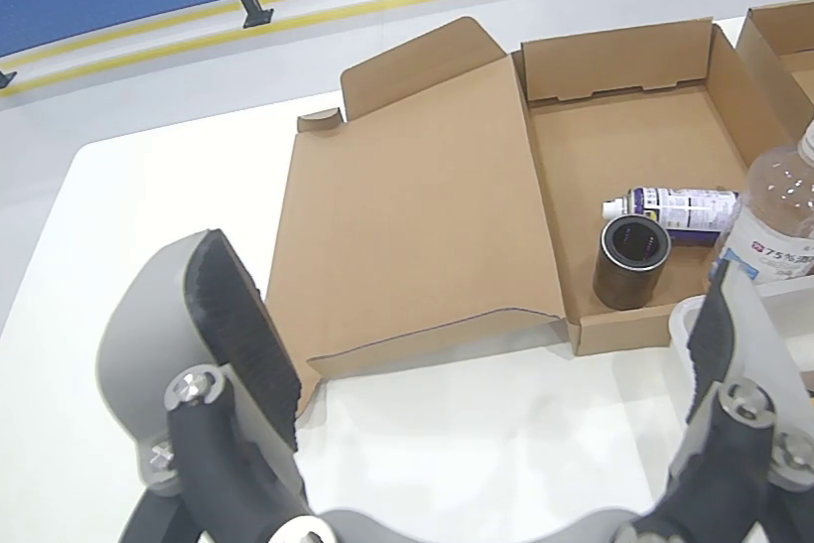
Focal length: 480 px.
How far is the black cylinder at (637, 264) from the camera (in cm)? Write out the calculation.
Physical span ≈ 4.8 cm
Opposite edges: (597, 257), (663, 269)
Span in pixels = √((663 − 597)² + (269 − 257)²) = 67 px
Distance from the camera = focal length × physical span / span in pixels = 480 × 4.8 / 67 = 34.4 cm
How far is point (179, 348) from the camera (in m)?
0.094
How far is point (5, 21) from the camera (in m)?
2.192
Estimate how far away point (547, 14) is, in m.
2.015
